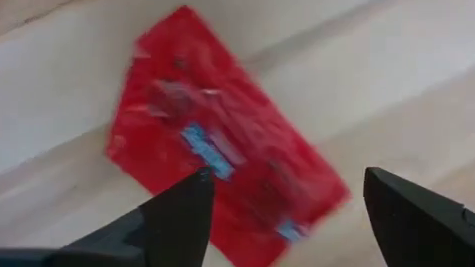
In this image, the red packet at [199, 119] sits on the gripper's left.
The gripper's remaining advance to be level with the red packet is 3 cm.
